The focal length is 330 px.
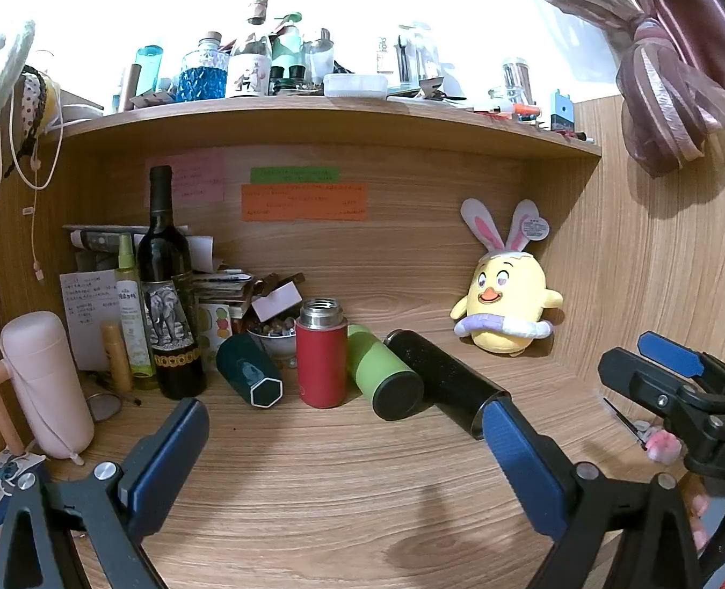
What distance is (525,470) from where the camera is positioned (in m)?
0.077

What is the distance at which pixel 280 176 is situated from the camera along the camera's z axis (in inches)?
20.30

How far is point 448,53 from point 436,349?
57.2cm

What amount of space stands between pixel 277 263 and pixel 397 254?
21.4 centimetres

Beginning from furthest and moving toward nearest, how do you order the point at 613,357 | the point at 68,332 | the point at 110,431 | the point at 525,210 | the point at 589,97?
the point at 525,210 > the point at 589,97 > the point at 68,332 > the point at 110,431 > the point at 613,357

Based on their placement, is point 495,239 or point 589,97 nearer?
point 589,97

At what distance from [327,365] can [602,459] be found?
1.173 feet

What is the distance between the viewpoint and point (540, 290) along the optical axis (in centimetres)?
49.3

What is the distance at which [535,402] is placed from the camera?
40.1 cm

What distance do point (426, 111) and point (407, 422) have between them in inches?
14.14

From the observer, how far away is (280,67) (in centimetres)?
35.9

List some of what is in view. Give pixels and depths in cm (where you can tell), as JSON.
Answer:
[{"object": "wooden worktop", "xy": [324, 524], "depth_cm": 22.5}, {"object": "black cylindrical tumbler", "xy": [446, 383], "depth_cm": 36.5}, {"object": "dark teal hexagonal cup", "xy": [250, 375], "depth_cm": 36.8}, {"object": "green cylindrical tumbler", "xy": [383, 372], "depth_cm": 37.0}, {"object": "loop handle", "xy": [45, 383]}, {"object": "elephant label", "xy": [168, 308], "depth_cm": 34.3}]

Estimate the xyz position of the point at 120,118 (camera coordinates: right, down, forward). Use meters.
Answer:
(-0.261, -0.199, 0.251)

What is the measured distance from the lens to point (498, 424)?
0.324 feet

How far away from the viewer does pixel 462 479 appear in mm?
278

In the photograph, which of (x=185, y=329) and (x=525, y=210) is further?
(x=525, y=210)

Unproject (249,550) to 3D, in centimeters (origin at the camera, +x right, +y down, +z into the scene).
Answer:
(-8.5, 19.9, 18.9)

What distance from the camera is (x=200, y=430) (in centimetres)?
9.3
